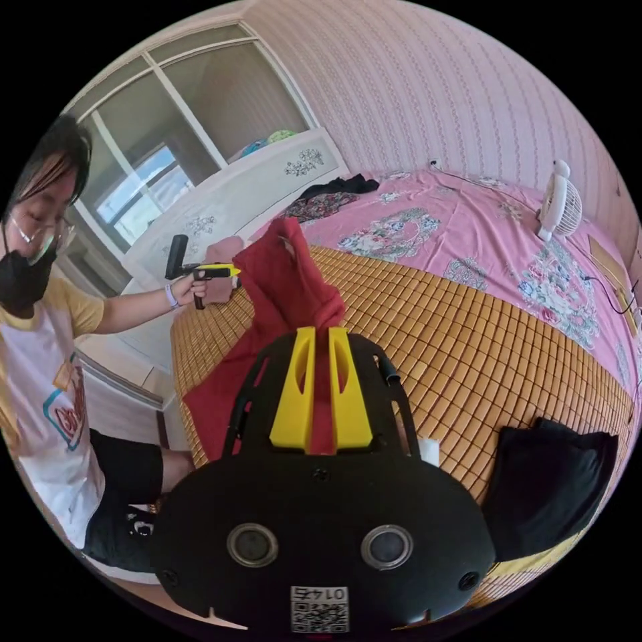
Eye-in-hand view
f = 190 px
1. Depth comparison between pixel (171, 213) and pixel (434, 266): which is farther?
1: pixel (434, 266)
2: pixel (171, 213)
2
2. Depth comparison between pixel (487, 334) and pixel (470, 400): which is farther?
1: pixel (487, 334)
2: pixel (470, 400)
1
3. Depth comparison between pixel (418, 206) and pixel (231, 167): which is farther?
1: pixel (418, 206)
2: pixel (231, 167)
2
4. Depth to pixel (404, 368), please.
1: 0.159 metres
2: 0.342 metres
2
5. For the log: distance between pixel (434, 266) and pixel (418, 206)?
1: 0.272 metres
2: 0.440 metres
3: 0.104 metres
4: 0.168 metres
2
